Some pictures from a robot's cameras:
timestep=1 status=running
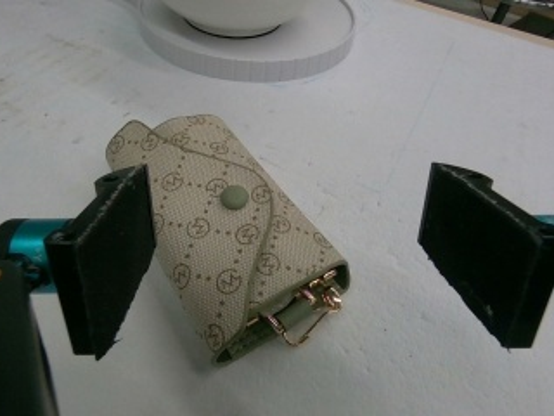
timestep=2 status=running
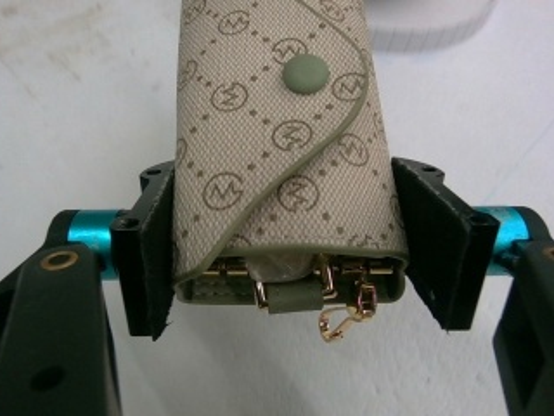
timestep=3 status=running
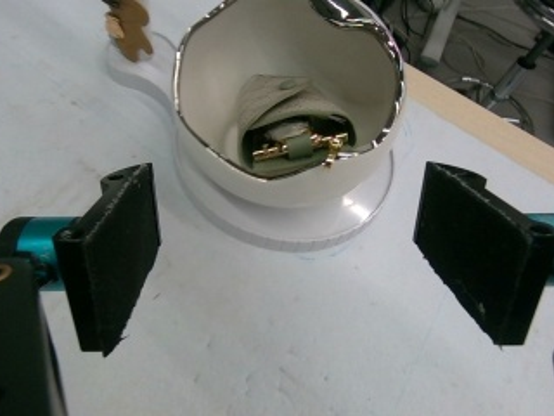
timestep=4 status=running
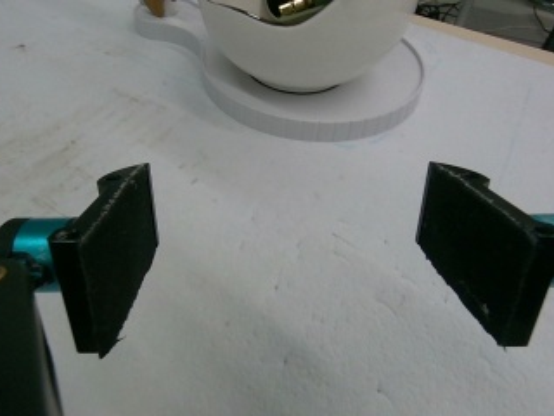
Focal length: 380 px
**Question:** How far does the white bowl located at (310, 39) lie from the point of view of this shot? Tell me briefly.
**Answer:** Estimated at 19.6 cm.

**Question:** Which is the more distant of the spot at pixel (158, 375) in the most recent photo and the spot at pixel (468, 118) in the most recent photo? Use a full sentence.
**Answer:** The spot at pixel (468, 118) in the most recent photo sits farther back.

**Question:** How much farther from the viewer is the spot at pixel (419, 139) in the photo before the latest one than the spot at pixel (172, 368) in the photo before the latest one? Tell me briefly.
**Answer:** Estimated 13.3 cm.

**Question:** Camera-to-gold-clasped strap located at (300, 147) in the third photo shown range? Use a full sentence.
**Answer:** The camera is 18.9 cm from the gold-clasped strap located at (300, 147) in the third photo shown.

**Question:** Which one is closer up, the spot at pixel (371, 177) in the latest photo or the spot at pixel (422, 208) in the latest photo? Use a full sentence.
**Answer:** The spot at pixel (422, 208) in the latest photo is closer.

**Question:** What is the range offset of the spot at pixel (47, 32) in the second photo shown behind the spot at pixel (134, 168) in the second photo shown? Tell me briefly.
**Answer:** My estimate is 4.3 cm.

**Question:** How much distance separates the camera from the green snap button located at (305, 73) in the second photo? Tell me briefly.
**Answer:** Close to 9.6 cm.

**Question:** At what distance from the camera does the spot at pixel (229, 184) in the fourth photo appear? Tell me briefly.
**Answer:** Maybe 21.2 cm.

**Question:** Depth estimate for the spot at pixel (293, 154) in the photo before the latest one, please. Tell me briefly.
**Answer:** About 19.0 cm from the camera.

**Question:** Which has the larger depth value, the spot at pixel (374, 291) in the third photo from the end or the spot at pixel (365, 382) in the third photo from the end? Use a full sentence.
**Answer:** That would be the spot at pixel (365, 382) in the third photo from the end.

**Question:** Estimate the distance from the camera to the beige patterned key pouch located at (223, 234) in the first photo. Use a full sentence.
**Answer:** The beige patterned key pouch located at (223, 234) in the first photo sits about 12.8 cm away.

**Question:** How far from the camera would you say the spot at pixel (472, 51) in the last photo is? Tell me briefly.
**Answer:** It's 33.9 cm away.

